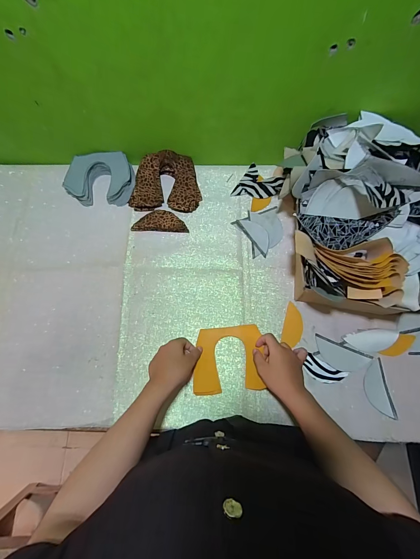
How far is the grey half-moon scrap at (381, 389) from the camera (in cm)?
53.9
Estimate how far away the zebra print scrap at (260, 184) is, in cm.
68.0
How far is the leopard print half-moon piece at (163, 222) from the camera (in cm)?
65.6
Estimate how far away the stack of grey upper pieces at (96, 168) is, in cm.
68.2
